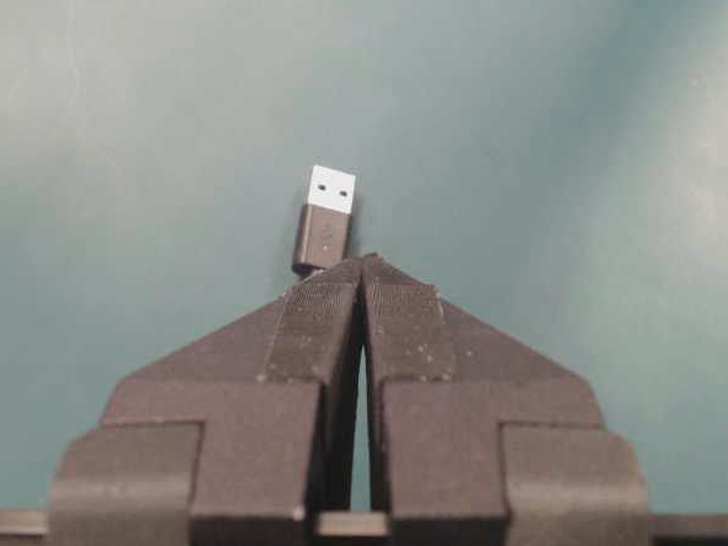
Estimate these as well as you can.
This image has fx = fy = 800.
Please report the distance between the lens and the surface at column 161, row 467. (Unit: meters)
Roughly 0.071 meters.
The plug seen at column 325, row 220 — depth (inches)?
Roughly 8.2 inches.
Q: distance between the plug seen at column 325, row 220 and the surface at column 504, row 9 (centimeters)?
Roughly 11.5 centimeters.
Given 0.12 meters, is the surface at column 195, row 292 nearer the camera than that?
No.
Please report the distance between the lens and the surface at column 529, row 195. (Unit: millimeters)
Roughly 225 millimeters.
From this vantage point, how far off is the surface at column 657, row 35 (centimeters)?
Roughly 27.0 centimeters.
